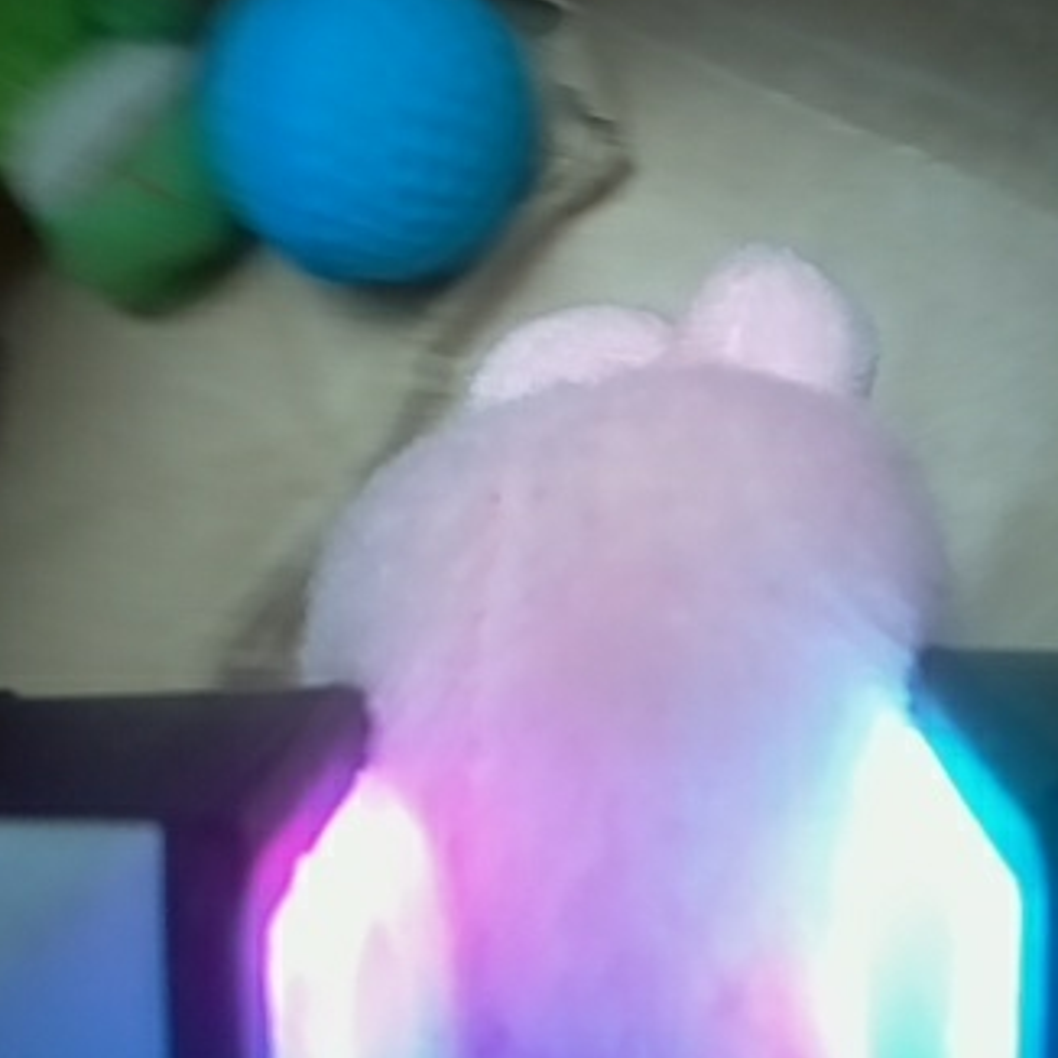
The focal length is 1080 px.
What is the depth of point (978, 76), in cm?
14.9
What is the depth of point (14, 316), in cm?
16.6
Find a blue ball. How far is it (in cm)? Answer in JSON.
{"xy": [368, 89], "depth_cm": 11.9}
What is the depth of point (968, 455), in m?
0.144
